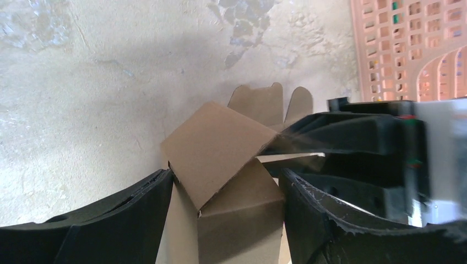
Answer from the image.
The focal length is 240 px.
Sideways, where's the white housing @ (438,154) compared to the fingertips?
Relative to the jaws, the side-to-side position of the white housing @ (438,154) is 4.6 inches right.

